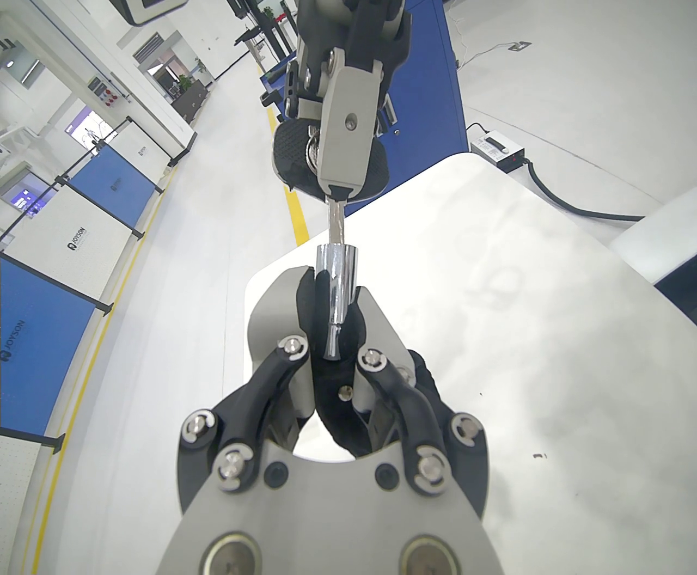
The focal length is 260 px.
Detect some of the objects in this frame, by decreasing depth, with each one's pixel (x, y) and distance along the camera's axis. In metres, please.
- white partition panel: [131, 142]; 4.502 m
- blue partition panel: [108, 179]; 3.749 m
- white partition panel: [71, 241]; 2.898 m
- black and white power adapter: [495, 147]; 1.229 m
- blue metal cabinet: [429, 128]; 1.037 m

